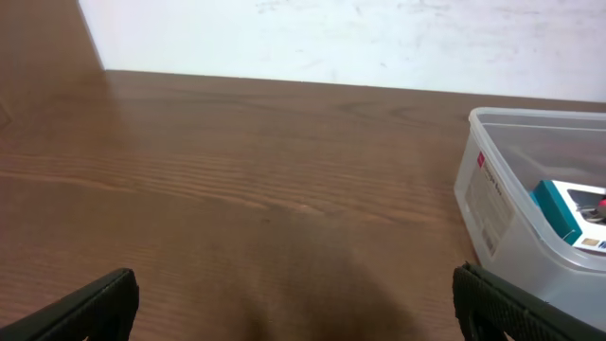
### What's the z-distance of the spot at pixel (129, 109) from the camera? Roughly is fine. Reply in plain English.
The spot at pixel (129, 109) sits about 20 inches away.

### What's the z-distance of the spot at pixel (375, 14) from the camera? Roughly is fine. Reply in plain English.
The spot at pixel (375, 14) sits about 21 inches away.

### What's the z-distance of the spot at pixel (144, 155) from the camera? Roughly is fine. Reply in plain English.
The spot at pixel (144, 155) sits about 16 inches away.

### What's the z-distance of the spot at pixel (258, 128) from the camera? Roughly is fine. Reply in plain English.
The spot at pixel (258, 128) sits about 18 inches away.

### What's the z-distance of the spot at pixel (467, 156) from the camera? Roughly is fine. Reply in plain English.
The spot at pixel (467, 156) sits about 12 inches away.

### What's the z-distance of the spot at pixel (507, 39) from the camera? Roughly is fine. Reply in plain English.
The spot at pixel (507, 39) sits about 20 inches away.

